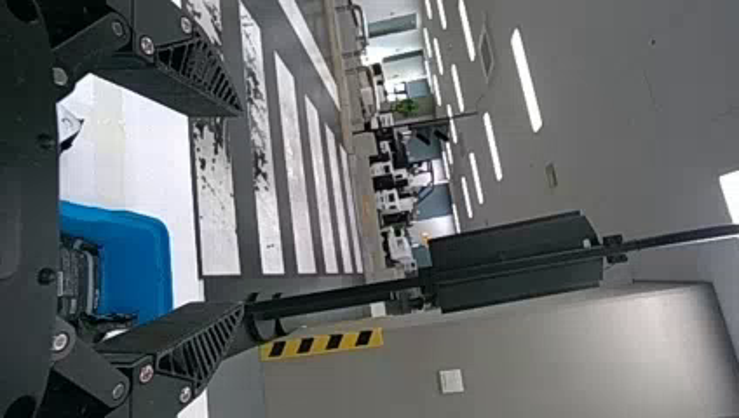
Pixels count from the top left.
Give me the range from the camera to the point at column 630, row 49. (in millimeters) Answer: 2527 mm.
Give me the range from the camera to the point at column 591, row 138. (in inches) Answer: 130 in.
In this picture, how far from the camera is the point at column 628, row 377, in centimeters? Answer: 212 cm.
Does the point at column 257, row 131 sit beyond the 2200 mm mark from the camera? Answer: Yes.
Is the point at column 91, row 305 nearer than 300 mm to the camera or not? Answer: No.
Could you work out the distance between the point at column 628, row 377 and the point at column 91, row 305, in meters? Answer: 2.59 m.
